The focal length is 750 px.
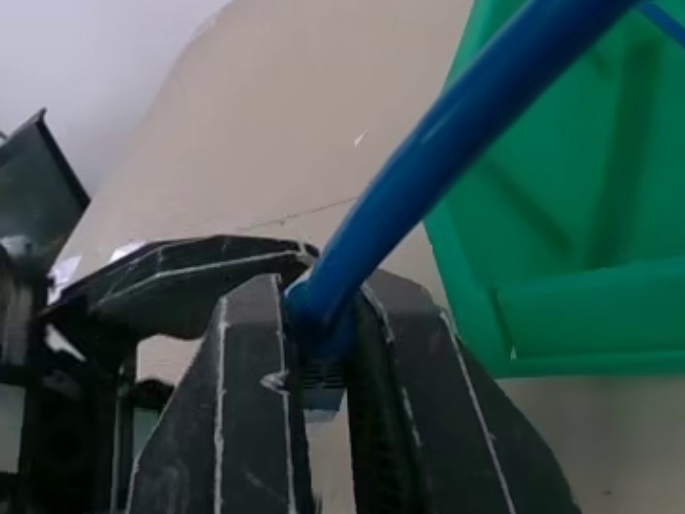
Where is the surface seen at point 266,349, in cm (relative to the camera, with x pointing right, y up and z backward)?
(-0.8, -0.9, -7.4)

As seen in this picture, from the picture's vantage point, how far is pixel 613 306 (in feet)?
0.625

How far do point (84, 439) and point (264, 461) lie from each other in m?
0.124

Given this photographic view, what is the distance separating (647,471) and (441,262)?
7.8 cm

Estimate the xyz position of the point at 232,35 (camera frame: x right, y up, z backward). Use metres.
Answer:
(-0.111, 0.224, -0.738)

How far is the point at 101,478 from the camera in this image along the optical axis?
169mm

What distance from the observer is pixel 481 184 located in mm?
220

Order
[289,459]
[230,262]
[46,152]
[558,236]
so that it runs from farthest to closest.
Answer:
1. [46,152]
2. [558,236]
3. [230,262]
4. [289,459]

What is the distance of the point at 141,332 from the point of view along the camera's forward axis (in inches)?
7.19

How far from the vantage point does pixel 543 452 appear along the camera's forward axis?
69mm

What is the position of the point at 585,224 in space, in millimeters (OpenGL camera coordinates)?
(76, 11, -250)

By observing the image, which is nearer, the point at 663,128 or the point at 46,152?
the point at 663,128

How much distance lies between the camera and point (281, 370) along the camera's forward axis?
0.071m

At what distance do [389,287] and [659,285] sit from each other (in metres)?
0.117

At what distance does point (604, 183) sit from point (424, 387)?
0.209 m

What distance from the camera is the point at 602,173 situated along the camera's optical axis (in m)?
0.263

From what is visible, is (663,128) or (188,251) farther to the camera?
(663,128)

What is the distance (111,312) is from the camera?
0.178 metres

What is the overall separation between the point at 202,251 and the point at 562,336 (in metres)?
0.095

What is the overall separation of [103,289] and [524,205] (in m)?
0.126

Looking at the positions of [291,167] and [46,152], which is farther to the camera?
[46,152]

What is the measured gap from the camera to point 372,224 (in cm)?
7.3

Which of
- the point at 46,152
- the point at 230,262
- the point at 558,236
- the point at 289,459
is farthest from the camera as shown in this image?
the point at 46,152
